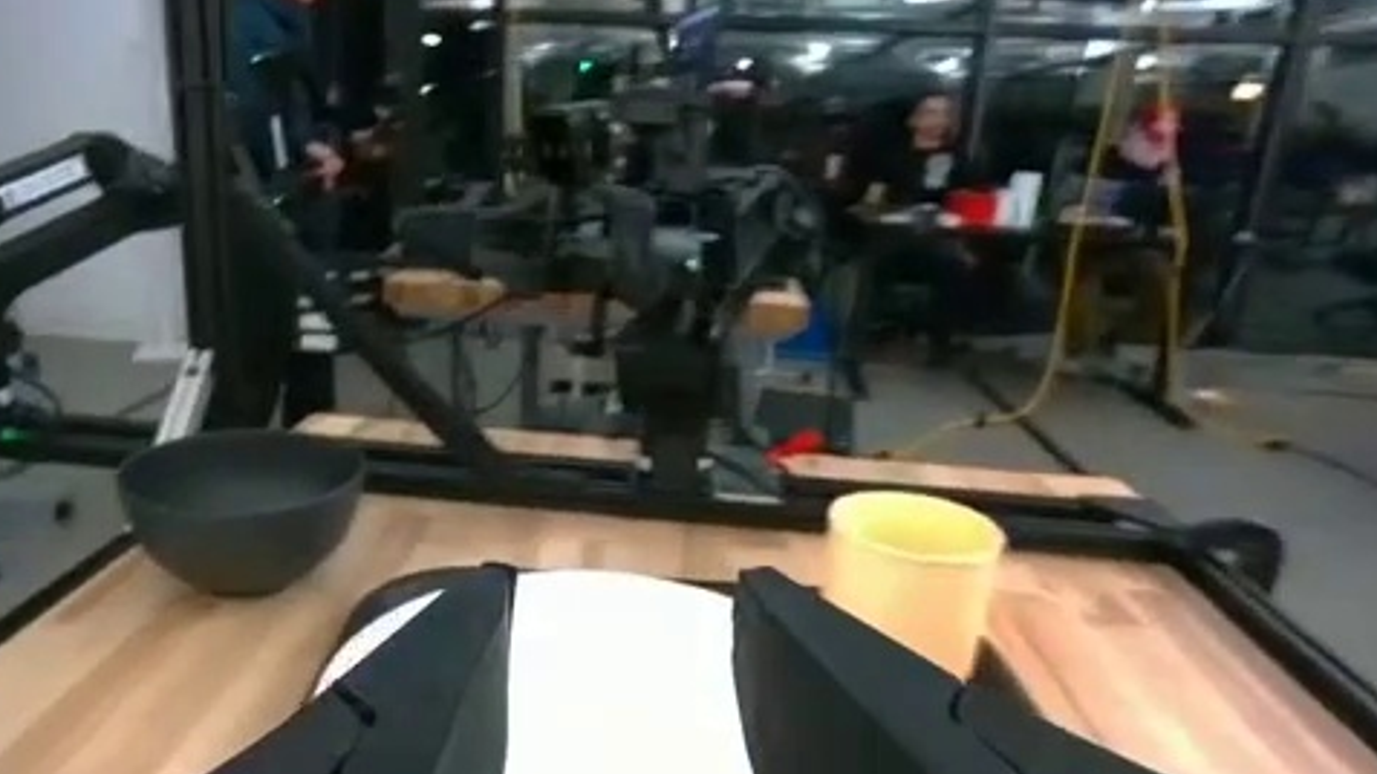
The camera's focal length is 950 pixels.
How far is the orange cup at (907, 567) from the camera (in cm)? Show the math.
True size ~ 8.9 cm
Endpoints: (826, 534), (989, 602)
Size in pixels = sqrt((989 - 826)**2 + (602 - 534)**2) = 177 px
Depth = focal length * true size / size in pixels = 950 * 8.9 / 177 = 47.8 cm
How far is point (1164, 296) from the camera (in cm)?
378.3
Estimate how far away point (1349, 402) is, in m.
3.842
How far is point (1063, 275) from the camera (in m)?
3.735
